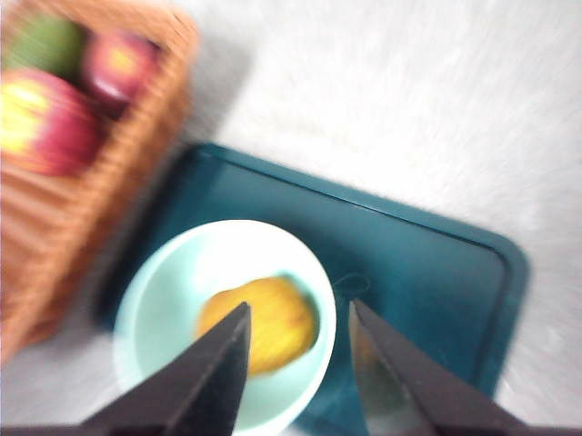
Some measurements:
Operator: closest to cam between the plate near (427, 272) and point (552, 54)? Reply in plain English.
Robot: Comparing the plate near (427, 272) with point (552, 54), the nearer to the camera is the plate near (427, 272).
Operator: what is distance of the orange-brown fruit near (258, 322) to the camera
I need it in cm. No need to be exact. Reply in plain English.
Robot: Measured from the camera, the orange-brown fruit near (258, 322) is 23 cm away.
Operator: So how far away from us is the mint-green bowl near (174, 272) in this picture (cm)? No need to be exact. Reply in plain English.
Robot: The range from the camera to the mint-green bowl near (174, 272) is 25 cm.
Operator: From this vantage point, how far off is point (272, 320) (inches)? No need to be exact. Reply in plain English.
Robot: Looking through the camera, point (272, 320) is about 9 in away.
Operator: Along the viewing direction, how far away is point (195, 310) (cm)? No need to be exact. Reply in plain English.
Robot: The camera sees point (195, 310) at a depth of 27 cm.
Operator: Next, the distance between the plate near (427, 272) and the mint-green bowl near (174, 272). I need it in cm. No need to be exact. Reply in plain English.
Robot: The plate near (427, 272) and the mint-green bowl near (174, 272) are 16 cm apart.
